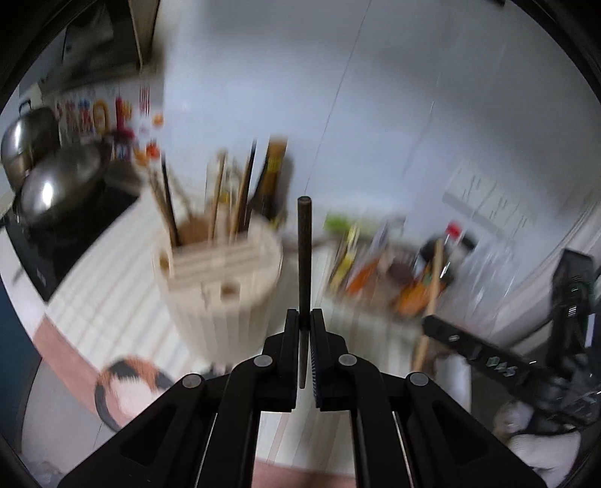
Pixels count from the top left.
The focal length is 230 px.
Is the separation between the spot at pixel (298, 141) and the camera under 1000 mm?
Yes
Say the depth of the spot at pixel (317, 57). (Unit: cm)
The spot at pixel (317, 57) sits about 27.4 cm away.
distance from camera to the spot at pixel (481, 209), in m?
It's roughly 0.366 m from the lens.
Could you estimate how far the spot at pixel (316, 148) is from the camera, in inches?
About 15.8 in.
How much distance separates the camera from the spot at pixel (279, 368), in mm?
74 mm from the camera.
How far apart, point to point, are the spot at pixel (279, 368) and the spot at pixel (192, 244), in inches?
Close to 8.1 in.
